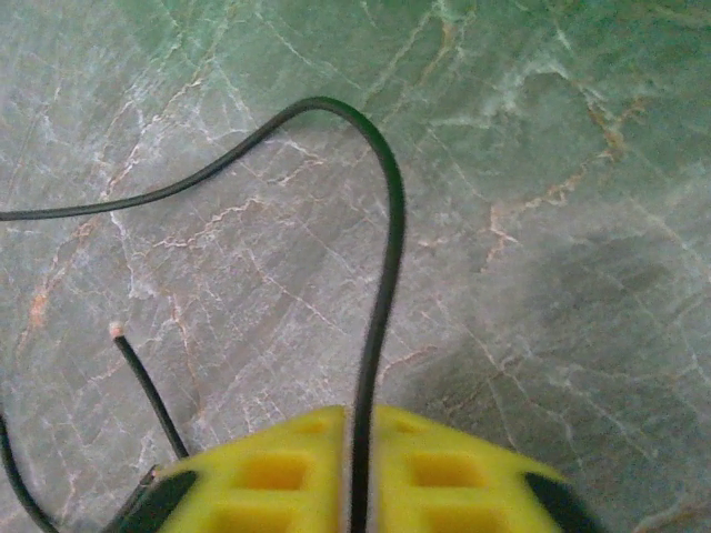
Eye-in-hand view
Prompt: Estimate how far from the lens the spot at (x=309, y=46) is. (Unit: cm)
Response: It's roughly 13.0 cm from the lens.

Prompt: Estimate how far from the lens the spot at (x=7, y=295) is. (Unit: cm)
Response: It's roughly 19.7 cm from the lens.

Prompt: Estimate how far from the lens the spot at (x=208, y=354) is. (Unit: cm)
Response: It's roughly 14.2 cm from the lens.

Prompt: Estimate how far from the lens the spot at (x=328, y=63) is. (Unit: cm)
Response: It's roughly 12.6 cm from the lens.

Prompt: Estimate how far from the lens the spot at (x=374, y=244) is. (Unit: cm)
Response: It's roughly 11.7 cm from the lens.

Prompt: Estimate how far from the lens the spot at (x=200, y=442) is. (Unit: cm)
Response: It's roughly 14.1 cm from the lens.

